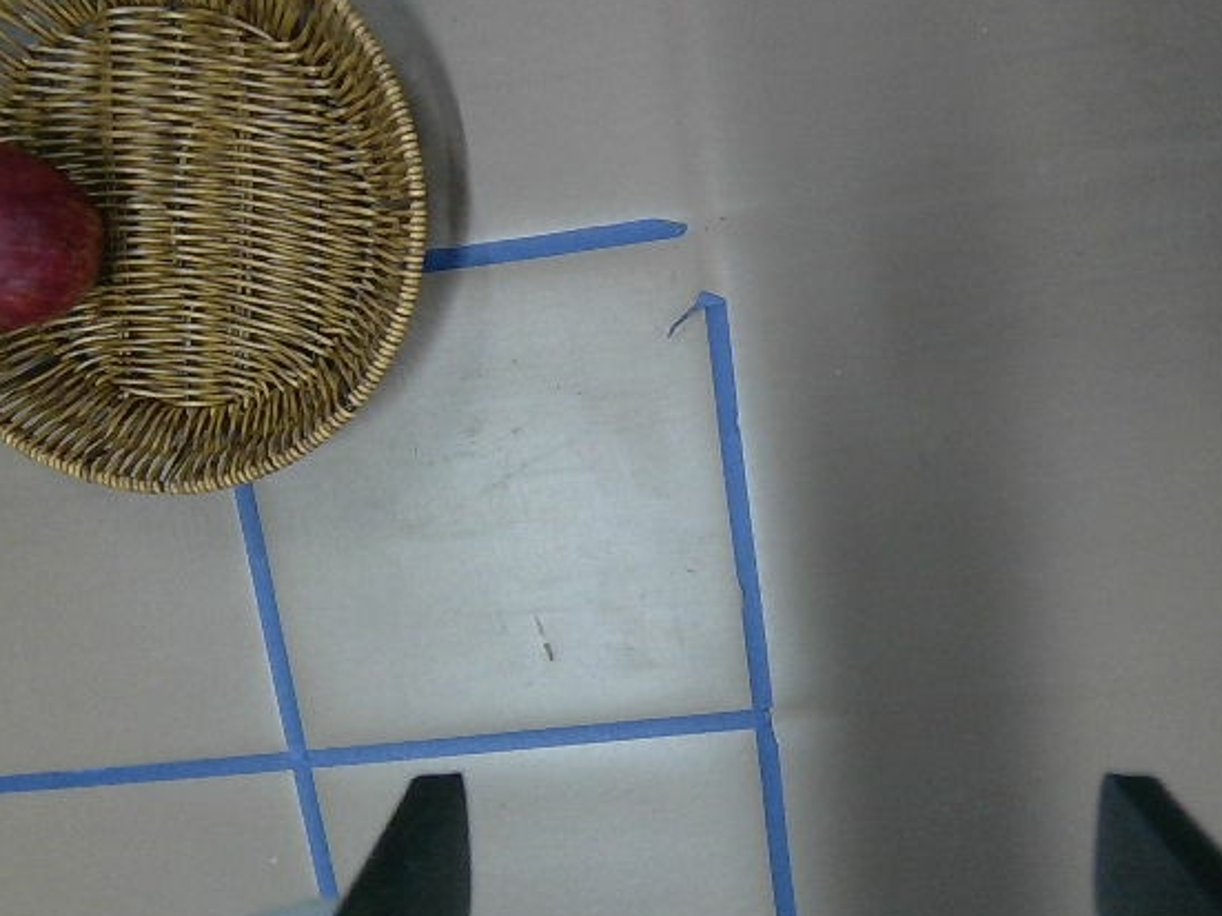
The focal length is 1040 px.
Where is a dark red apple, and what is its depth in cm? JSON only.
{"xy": [32, 231], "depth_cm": 42.3}
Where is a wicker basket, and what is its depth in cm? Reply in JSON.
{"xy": [205, 83], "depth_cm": 45.3}
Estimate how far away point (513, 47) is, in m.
0.446
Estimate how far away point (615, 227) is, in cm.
46.1
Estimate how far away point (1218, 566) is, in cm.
48.1
